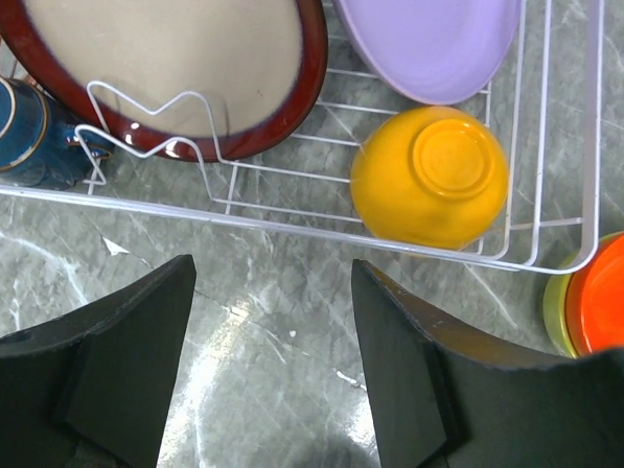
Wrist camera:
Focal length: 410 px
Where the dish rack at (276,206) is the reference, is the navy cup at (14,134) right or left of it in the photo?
left
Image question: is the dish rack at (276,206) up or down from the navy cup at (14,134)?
down
